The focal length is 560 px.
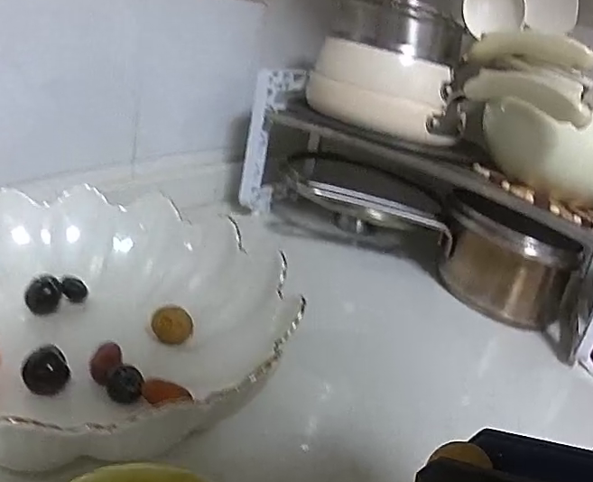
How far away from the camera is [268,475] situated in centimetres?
27.4

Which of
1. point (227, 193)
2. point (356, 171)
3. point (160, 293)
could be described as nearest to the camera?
point (160, 293)

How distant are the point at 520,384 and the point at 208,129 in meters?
0.411

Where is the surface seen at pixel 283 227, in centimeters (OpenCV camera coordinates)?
(-1.4, -1.4, 61.9)

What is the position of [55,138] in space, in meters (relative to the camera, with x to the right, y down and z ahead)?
(-0.202, -0.098, 0.451)

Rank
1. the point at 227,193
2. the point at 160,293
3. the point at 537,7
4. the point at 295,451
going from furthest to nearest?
the point at 227,193 → the point at 537,7 → the point at 160,293 → the point at 295,451

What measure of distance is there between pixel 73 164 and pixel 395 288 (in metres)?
0.323

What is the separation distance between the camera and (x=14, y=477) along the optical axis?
22.7 centimetres

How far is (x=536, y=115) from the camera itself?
0.476m

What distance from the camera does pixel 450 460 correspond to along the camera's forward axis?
0.140 metres

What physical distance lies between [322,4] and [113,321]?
0.535 meters

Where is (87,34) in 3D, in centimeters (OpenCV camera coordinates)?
(-16.6, -18.9, 44.1)

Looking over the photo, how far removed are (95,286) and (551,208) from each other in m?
0.397

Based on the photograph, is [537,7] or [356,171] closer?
[537,7]

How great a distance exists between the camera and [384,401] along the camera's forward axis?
362mm

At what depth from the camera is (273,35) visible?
647mm

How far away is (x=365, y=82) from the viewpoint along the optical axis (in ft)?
1.730

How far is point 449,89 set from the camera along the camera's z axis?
1.735 feet

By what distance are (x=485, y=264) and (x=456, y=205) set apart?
6.4cm

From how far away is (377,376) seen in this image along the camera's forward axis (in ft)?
1.273

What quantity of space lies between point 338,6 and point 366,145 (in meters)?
0.156

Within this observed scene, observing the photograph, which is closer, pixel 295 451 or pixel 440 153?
pixel 295 451

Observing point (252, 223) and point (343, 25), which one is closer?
point (343, 25)
